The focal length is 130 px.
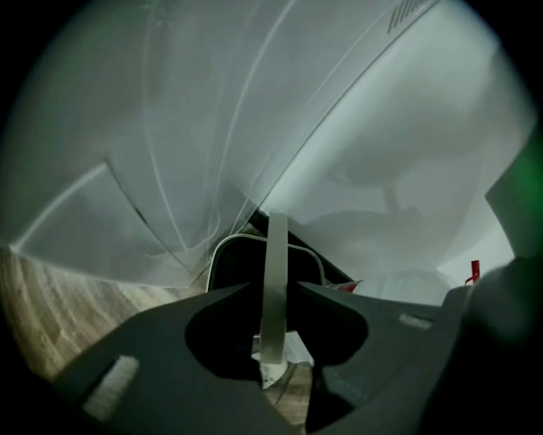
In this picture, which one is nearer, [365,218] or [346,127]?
[346,127]

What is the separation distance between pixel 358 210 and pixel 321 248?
0.188 meters

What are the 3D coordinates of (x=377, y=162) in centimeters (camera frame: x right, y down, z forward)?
(18.9, -9.7, 18.1)

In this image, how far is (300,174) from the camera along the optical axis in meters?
0.265

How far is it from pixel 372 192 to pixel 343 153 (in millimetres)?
100

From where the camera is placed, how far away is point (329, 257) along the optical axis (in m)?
0.413

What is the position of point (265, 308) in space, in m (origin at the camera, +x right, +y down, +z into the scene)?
(-0.005, 0.070, 0.085)

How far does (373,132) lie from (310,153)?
12.0 centimetres

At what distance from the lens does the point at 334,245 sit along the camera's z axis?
365mm

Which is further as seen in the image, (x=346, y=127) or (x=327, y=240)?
(x=327, y=240)

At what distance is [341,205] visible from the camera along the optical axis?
0.884ft

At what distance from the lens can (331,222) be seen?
313mm

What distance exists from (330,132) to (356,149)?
0.183ft

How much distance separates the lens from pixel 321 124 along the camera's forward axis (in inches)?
7.24

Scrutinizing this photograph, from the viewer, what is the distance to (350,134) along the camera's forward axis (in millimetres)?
175

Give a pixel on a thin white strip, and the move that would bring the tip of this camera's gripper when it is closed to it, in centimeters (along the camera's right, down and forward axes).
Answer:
[274, 279], offset (-0.6, -0.3, -1.5)

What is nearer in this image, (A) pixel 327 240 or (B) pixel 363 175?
(B) pixel 363 175

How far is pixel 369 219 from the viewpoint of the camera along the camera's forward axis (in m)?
0.259
